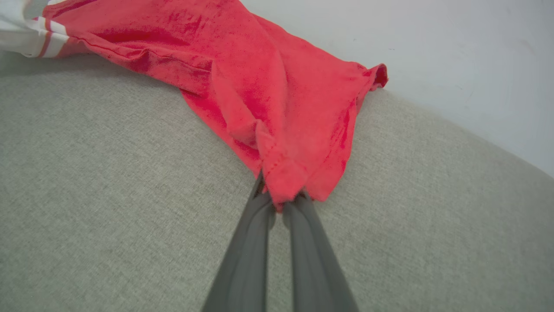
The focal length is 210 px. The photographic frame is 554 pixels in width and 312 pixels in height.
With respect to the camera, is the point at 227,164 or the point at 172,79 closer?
the point at 227,164

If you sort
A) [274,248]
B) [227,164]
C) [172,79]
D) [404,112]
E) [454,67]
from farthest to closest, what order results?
1. [454,67]
2. [404,112]
3. [172,79]
4. [227,164]
5. [274,248]

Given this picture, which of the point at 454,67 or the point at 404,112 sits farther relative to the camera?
the point at 454,67

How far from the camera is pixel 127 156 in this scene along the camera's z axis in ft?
0.540

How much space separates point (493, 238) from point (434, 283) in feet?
0.284

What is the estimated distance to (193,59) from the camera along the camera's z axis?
0.714 ft

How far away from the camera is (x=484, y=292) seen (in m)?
0.154

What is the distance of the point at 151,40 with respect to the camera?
0.807ft

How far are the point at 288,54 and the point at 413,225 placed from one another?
21.9 cm

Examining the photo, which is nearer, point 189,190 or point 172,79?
point 189,190

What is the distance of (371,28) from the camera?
37.8 cm

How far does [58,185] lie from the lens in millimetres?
146

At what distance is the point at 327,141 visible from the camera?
0.645 feet

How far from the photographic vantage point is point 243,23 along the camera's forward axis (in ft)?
0.819

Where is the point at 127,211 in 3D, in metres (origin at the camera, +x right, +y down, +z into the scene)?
(-0.103, 0.041, 0.144)

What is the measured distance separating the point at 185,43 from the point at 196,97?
0.087 metres

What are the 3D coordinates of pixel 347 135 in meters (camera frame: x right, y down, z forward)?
(0.068, -0.016, 0.199)

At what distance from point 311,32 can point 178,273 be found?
0.466 metres

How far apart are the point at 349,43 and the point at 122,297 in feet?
1.587

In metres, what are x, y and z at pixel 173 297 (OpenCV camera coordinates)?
(-0.062, 0.088, 0.124)

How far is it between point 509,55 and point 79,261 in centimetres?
56.2

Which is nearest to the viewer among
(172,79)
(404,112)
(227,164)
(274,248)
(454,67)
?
(274,248)

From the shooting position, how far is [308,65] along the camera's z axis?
0.250 metres
